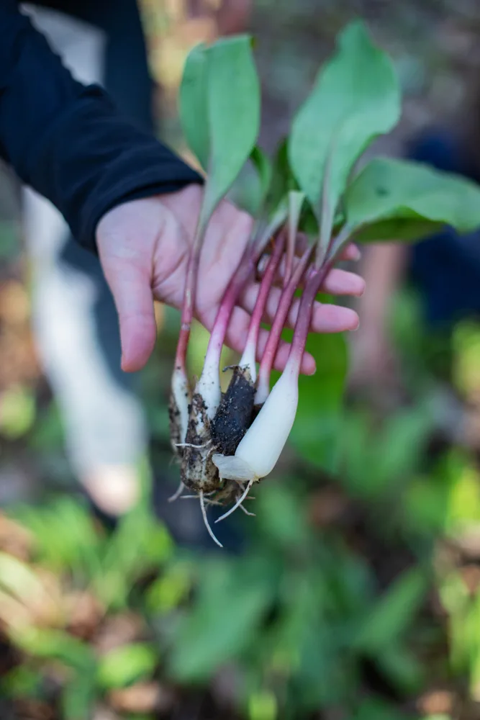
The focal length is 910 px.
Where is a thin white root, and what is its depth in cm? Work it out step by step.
Position in the image: (206, 520)
Opposite edges: (198, 492), (219, 546)
Size in the image = √((219 − 198)² + (546 − 492)²) = 58 px
Physical size ≈ 3.0 cm
Distance from the camera = focal length × physical size / size in the image = 910 × 3.0 / 58 = 47.1 cm
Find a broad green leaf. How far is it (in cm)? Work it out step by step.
Position in the image: (343, 115)
Opposite edges: (310, 201), (372, 43)
Size in the image = √((372 − 310)² + (201 − 43)²) = 170 px
Physical size ≈ 10.1 cm
Distance from the camera = focal length × physical size / size in the image = 910 × 10.1 / 170 = 54.1 cm
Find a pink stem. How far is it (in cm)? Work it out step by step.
Position in the image: (281, 320)
Opposite edges: (260, 385), (310, 247)
Size in the image = √((310 − 260)² + (385 − 247)²) = 147 px
Physical size ≈ 7.9 cm
Distance from the camera = focal length × physical size / size in the image = 910 × 7.9 / 147 = 48.9 cm
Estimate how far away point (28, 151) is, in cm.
52.4
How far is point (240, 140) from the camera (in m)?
0.523
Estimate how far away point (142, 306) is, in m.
0.476
